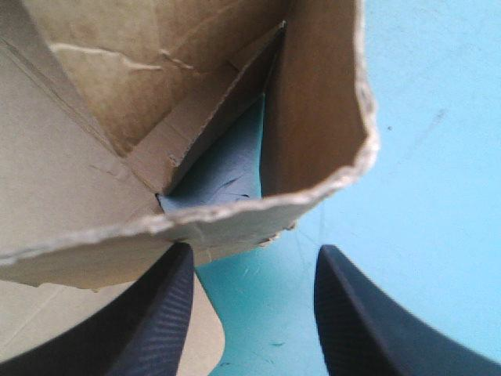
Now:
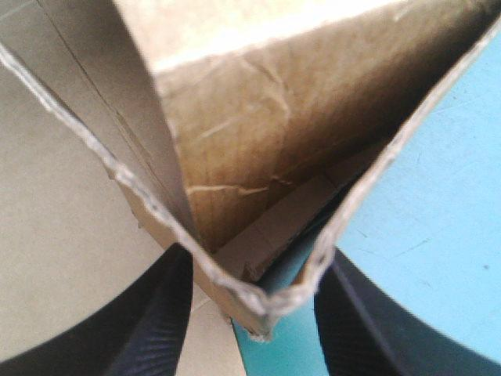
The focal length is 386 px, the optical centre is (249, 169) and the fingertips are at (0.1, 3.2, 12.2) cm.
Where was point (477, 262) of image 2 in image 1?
[382, 126]
